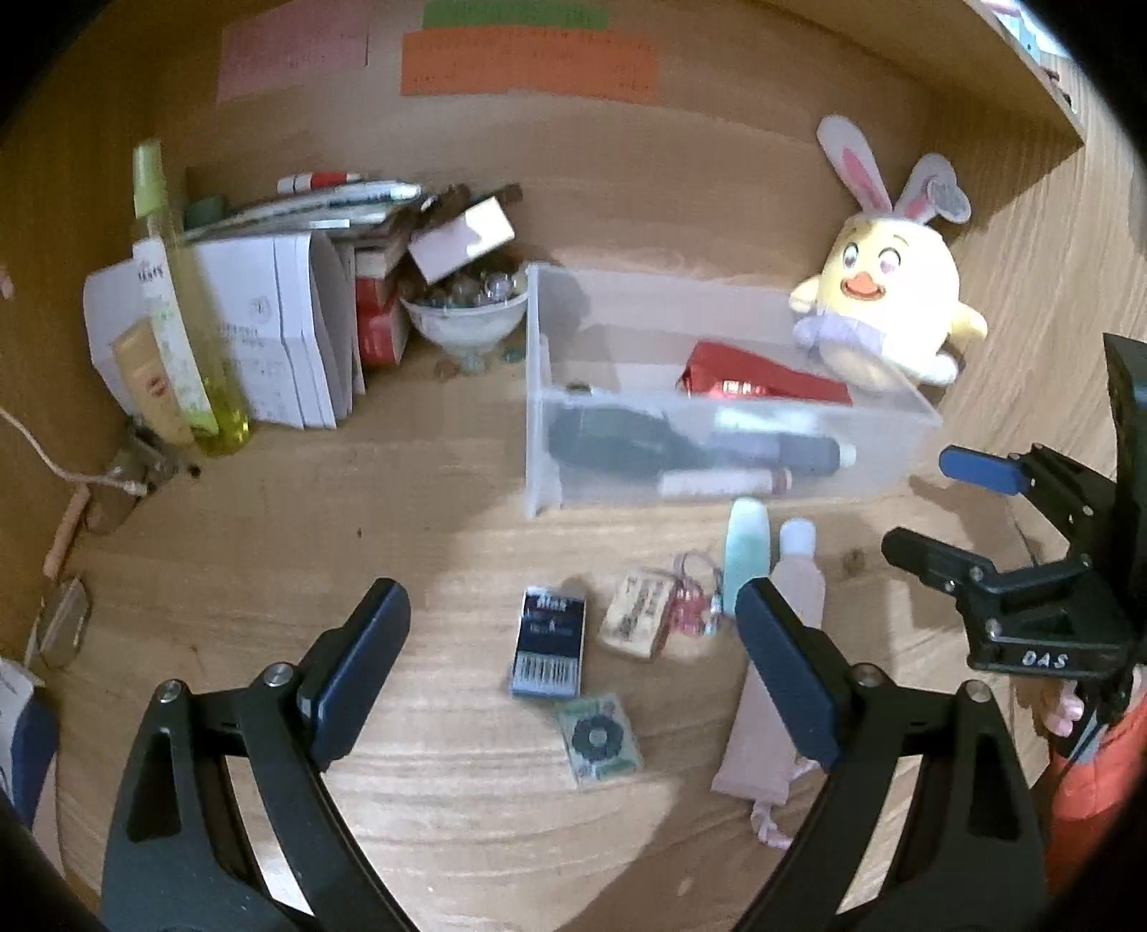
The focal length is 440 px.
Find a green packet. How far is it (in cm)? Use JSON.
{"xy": [601, 739], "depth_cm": 13.8}
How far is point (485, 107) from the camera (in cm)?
26.3
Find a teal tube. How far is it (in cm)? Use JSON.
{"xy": [746, 553], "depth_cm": 20.7}
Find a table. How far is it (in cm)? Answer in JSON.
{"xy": [251, 517], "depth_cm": 20.5}
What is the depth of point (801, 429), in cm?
20.4
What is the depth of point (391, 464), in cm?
24.7
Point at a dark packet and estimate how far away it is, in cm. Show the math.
Pixel: (549, 642)
Opposite edges: (516, 641), (583, 646)
Size in pixels = sqrt((583 - 516)**2 + (646 - 641)**2) = 67 px
Real size ~ 2.7 cm
Depth = focal length * real size / size in pixels = 440 * 2.7 / 67 = 17.7 cm
